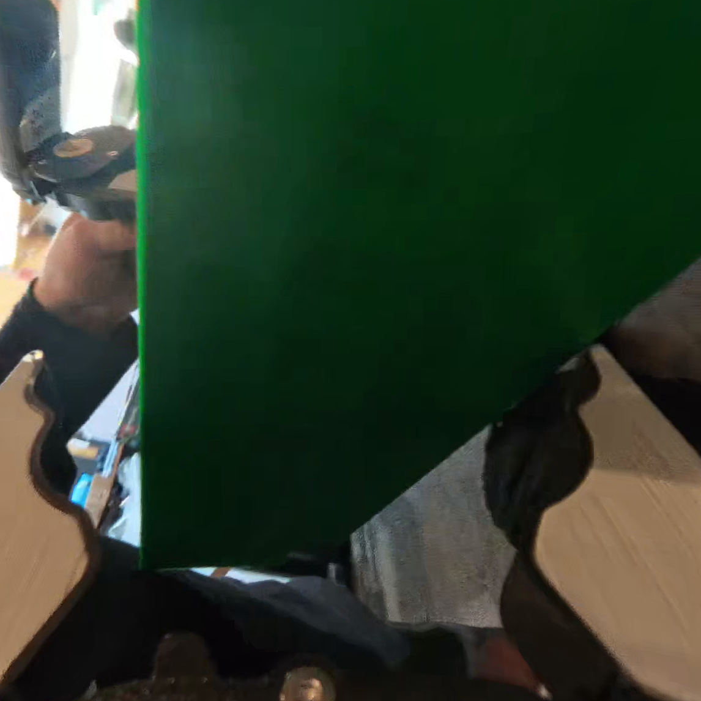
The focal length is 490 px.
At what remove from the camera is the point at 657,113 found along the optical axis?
84 mm

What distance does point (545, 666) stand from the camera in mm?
67

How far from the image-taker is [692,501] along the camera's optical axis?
84 millimetres

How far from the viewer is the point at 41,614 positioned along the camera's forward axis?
5.8cm

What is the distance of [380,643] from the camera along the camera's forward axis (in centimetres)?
32.4

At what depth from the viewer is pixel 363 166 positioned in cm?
7.9

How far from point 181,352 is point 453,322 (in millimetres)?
60

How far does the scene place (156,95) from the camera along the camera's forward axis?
2.57 inches

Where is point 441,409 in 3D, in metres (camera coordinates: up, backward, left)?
(-0.017, -0.140, -0.025)

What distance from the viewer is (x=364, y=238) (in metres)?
0.090

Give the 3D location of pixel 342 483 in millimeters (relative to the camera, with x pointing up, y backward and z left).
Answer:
(-45, -164, 4)

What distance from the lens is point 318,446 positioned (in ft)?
0.465

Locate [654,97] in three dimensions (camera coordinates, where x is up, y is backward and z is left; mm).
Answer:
(38, -82, -46)
